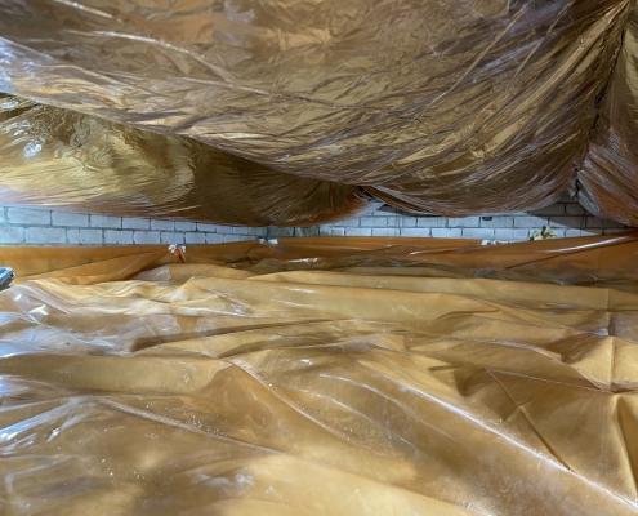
How far off is the white painted brick at (29, 216) from whoever took this picture?
=> ~10.2 feet
What is the maximum extent of the white painted brick at (29, 216)?
=> ~0.7 feet
